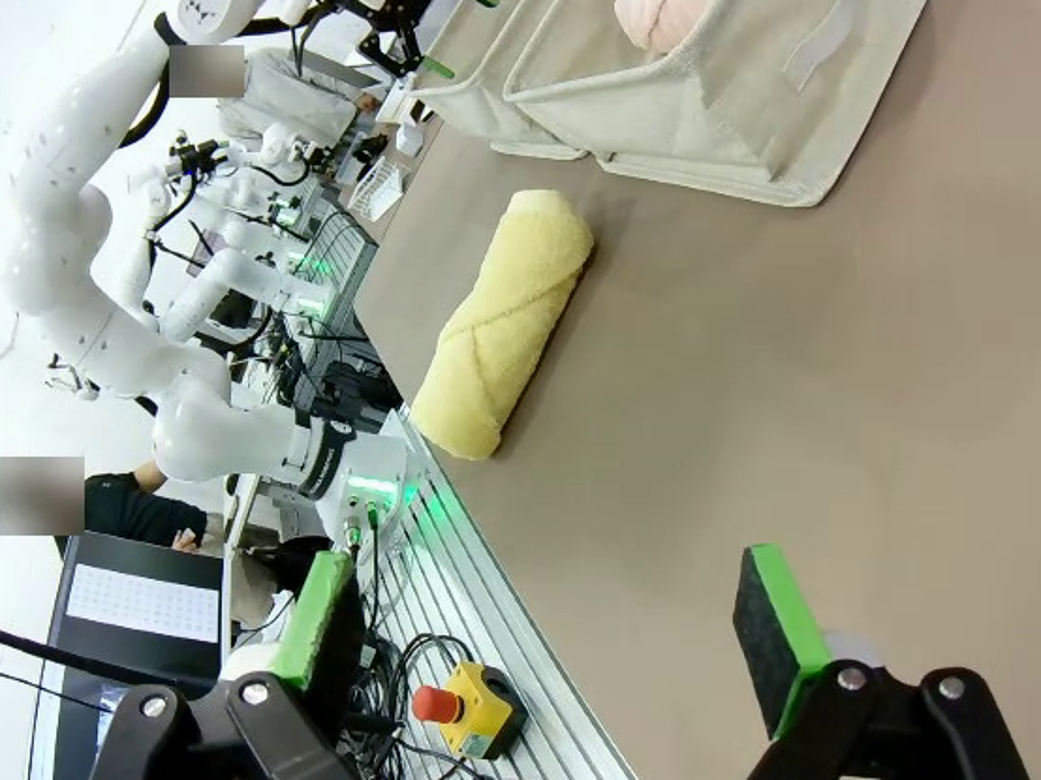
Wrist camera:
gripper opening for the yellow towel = 0.078 metres.
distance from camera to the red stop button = 0.625 metres.
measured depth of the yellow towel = 0.527 metres.
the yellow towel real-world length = 0.221 metres.
